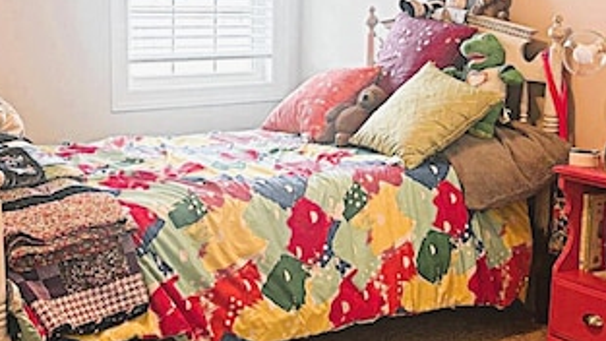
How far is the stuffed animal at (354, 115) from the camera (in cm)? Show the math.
Edge pixels: (379, 85), (328, 141)
True size ≈ 28.7 cm
Size in pixels = √((379 - 328)² + (141 - 85)²) = 76 px
Focal length ≈ 980 px
Distance from the camera = focal length · true size / size in pixels = 980 · 28.7 / 76 = 370.1 cm
